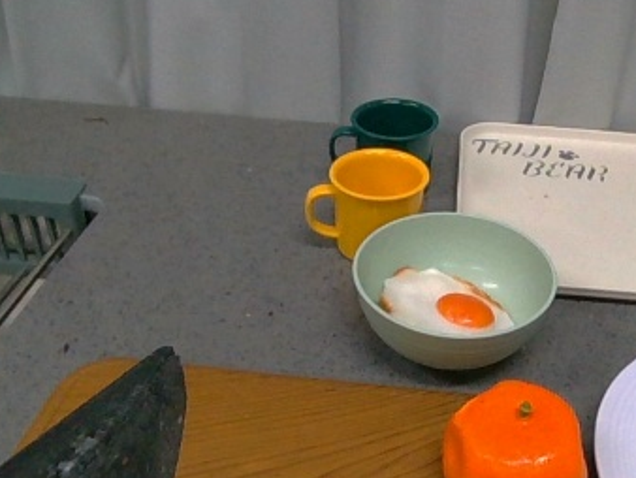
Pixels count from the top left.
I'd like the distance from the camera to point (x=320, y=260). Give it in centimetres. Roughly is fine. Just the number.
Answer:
59
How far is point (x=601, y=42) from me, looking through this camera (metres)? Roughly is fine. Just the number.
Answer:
0.69
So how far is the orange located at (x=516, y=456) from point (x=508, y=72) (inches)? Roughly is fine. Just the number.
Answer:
19
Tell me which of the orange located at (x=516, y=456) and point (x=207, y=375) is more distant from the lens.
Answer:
point (x=207, y=375)
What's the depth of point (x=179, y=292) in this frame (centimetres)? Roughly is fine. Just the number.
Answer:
57
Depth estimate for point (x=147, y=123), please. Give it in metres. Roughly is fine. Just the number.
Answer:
0.81
